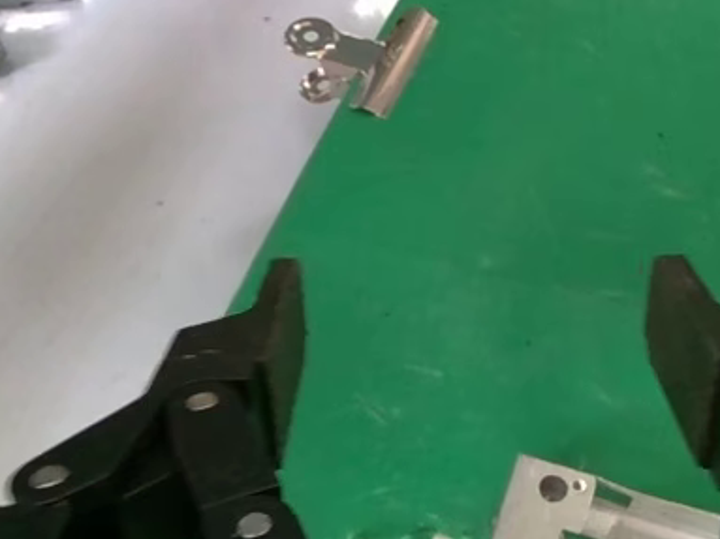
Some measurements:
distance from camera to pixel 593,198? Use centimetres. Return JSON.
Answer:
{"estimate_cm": 32.5}
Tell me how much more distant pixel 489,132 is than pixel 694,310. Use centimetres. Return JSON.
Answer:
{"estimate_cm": 21.6}
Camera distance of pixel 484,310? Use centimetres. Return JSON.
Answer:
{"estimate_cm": 30.0}
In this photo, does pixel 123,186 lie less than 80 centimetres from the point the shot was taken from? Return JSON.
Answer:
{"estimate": true}
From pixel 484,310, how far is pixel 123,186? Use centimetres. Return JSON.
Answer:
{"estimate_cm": 30.8}
